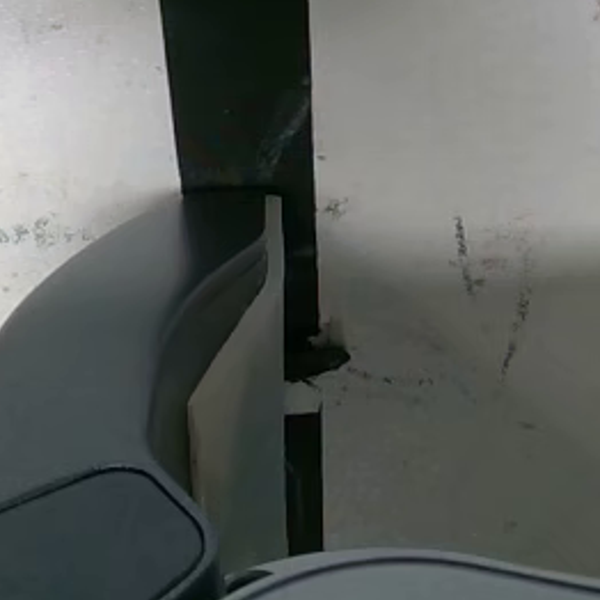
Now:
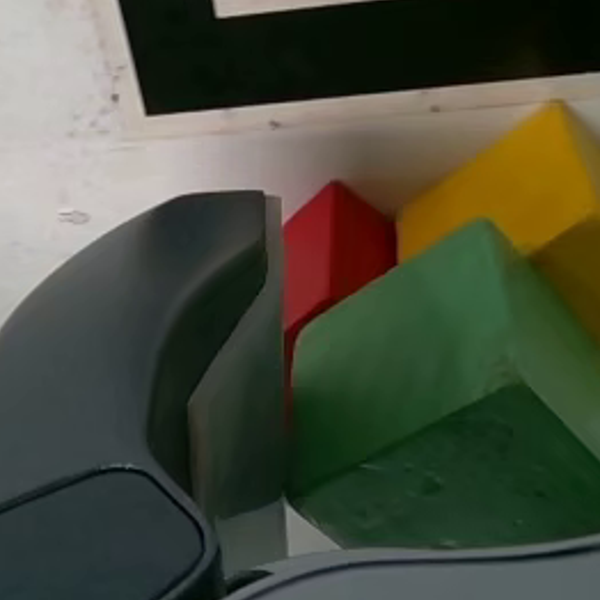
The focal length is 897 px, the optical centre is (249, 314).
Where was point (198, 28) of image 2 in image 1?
out of view
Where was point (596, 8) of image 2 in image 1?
out of view
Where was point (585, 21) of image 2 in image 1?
out of view
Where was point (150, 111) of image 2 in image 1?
out of view
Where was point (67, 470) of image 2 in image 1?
on the gripper
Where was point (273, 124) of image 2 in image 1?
out of view
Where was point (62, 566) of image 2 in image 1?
on the gripper
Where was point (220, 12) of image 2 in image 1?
out of view
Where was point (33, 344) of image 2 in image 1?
on the gripper
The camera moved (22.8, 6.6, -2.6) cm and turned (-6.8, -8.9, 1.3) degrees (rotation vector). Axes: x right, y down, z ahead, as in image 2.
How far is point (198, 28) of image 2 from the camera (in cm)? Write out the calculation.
Match in image 1: out of view, so can't triangulate
Estimated depth ≈ 16.7 cm
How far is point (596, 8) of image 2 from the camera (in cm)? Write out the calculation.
Match in image 1: out of view, so can't triangulate
Estimated depth ≈ 15.7 cm
